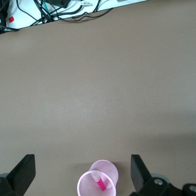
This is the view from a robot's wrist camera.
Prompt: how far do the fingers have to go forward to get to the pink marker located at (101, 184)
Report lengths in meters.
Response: Approximately 0.243 m.

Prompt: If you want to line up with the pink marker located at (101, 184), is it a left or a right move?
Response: Right!

